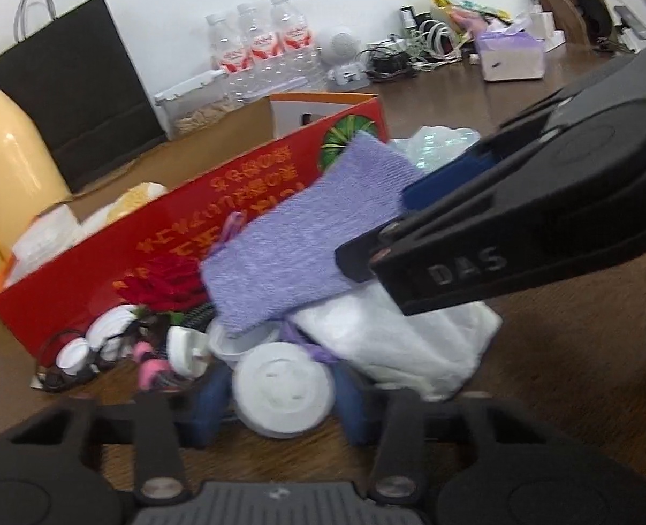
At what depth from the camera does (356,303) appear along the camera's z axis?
17.6cm

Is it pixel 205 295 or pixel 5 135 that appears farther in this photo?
pixel 5 135

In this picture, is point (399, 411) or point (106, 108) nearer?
point (399, 411)

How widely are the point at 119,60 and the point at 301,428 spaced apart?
0.59 m

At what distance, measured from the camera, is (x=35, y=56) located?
1.443ft

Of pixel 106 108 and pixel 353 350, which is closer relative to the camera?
pixel 353 350

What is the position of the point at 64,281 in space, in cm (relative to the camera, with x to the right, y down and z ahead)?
(-16.9, 1.2, 22.3)

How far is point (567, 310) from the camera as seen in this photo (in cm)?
16.3

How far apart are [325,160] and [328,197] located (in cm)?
5.6

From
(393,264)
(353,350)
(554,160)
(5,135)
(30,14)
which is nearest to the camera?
(554,160)

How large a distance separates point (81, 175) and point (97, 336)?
1.439 ft

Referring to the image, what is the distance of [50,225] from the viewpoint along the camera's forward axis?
0.25 meters

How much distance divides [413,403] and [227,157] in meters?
0.43

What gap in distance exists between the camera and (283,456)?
146 mm

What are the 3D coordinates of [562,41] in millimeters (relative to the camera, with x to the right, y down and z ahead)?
(582, -519, 717)

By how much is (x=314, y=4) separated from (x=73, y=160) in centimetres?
53.9

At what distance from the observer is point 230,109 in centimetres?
57.5

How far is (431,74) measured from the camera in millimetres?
668

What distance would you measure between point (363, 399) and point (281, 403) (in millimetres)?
38

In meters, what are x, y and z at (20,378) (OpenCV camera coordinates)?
(-0.236, 0.091, 0.238)

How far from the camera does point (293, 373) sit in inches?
5.38

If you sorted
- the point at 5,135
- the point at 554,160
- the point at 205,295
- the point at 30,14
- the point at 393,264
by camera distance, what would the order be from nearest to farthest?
the point at 554,160, the point at 393,264, the point at 205,295, the point at 5,135, the point at 30,14

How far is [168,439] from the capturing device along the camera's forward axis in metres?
0.07
